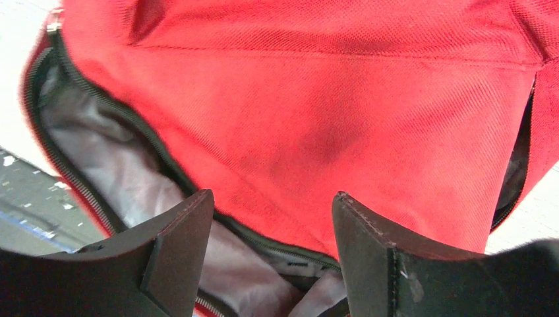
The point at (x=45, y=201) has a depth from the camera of 27.6 cm.
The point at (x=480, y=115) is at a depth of 14.1 cm.
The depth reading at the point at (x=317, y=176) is 17.0 cm.
